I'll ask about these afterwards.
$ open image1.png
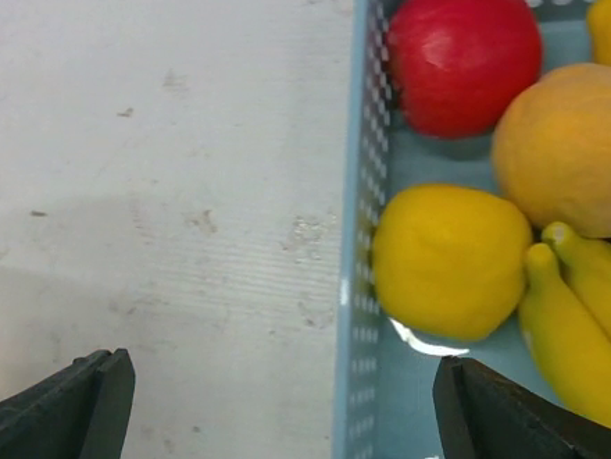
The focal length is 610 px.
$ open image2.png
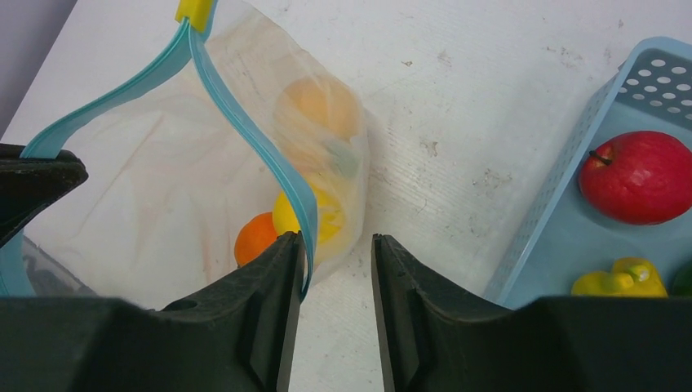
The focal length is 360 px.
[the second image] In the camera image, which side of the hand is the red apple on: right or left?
Right.
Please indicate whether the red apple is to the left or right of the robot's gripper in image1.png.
Right.
